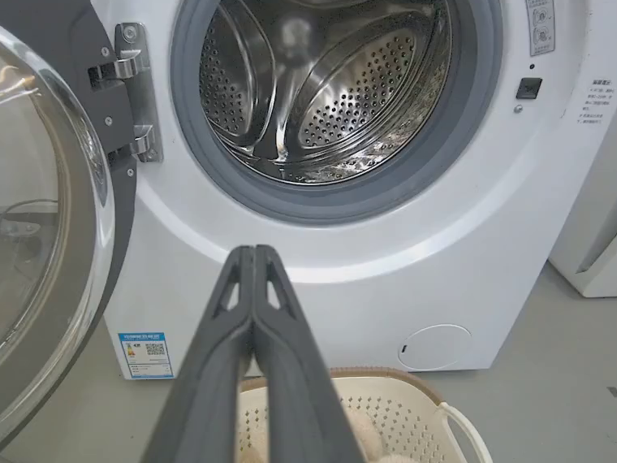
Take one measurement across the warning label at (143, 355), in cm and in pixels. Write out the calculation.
Real size ~ 6.6 cm
Edge pixels: (125, 356), (168, 355)
Size in pixels = sqrt((168 - 125)**2 + (356 - 355)**2) = 43 px
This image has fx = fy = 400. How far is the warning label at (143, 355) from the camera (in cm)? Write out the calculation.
Depth = focal length * real size / size in pixels = 400 * 6.6 / 43 = 61.4 cm
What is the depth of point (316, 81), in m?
0.747
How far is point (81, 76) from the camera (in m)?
0.314
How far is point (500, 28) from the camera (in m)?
0.372
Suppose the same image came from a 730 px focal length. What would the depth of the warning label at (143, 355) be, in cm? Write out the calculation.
Depth = focal length * real size / size in pixels = 730 * 6.6 / 43 = 112.0 cm
